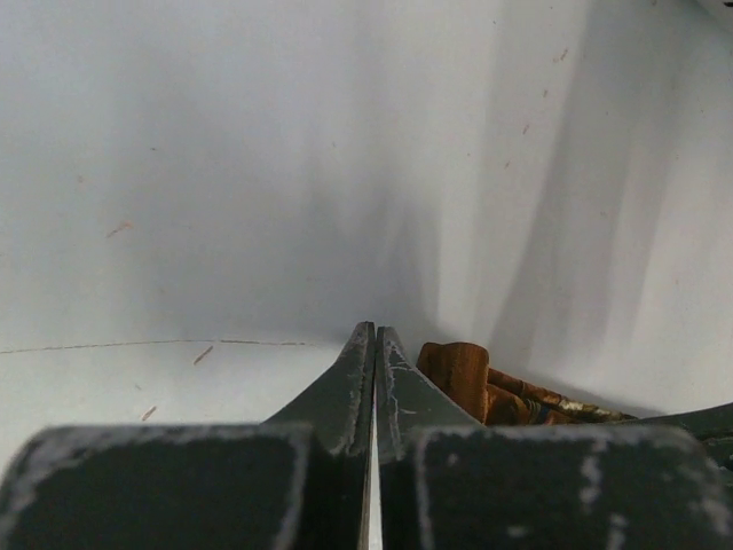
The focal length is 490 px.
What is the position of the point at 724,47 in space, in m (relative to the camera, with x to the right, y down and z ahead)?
(0.167, -0.106, 0.222)

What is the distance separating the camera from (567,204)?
190 millimetres

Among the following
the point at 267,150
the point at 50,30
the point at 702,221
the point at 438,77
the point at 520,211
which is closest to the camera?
the point at 50,30

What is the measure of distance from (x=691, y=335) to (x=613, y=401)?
0.066 metres

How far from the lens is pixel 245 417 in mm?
140

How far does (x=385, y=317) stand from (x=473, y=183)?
54mm

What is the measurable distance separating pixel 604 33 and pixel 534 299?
0.343ft

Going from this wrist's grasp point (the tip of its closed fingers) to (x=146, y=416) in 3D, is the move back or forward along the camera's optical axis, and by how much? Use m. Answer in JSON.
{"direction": "back", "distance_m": 0.022}

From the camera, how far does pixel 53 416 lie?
117 millimetres

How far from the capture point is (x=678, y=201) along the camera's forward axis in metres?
0.226

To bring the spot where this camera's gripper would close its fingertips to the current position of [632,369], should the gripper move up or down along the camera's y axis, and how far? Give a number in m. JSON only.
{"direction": "down", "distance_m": 0.028}

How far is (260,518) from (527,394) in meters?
0.178

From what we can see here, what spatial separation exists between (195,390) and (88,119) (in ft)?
0.231

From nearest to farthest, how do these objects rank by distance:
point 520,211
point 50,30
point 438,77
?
point 50,30
point 438,77
point 520,211

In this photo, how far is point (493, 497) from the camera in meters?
0.031

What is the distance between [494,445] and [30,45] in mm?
120

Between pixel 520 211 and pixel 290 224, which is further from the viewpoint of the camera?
pixel 520 211

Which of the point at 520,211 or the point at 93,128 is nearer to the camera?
the point at 93,128

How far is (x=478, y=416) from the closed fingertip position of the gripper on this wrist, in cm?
4.7

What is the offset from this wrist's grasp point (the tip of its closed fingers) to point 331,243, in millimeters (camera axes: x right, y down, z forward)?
(-13, -27, -5)

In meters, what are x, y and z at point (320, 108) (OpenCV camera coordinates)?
(-0.013, -0.046, 0.135)

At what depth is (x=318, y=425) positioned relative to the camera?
75 mm

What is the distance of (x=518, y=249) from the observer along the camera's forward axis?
0.181 m

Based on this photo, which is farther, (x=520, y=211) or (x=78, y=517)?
(x=520, y=211)

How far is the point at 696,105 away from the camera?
0.220 m

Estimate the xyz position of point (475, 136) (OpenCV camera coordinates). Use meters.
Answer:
(0.036, -0.046, 0.162)

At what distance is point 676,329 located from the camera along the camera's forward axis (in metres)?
0.245
